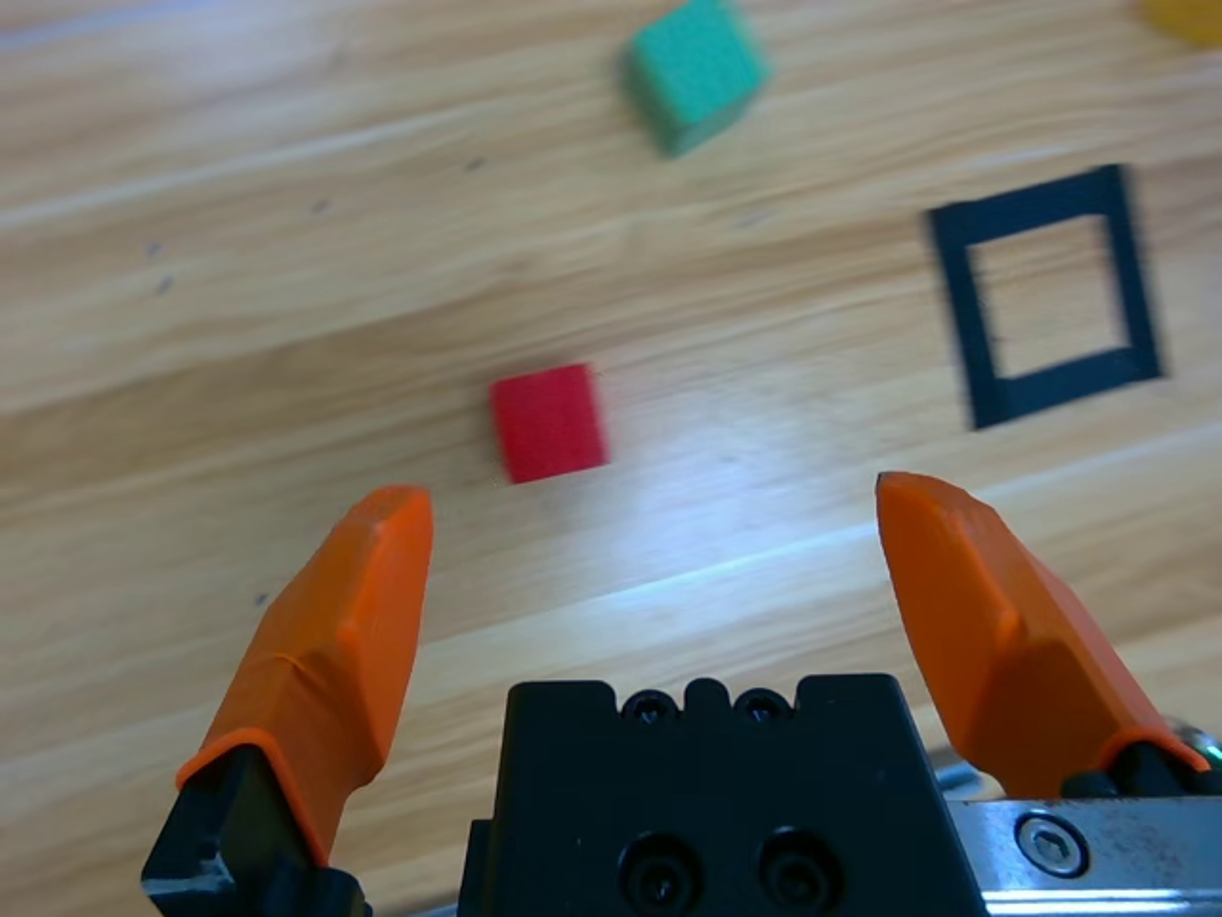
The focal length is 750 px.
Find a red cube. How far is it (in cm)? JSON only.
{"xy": [548, 423], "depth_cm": 28.4}
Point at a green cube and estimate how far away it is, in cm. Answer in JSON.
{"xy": [697, 71], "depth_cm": 28.3}
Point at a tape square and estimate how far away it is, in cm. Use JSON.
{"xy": [1049, 295], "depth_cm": 34.3}
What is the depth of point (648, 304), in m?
0.33
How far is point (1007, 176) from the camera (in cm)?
33.8
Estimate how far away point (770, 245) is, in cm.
33.0
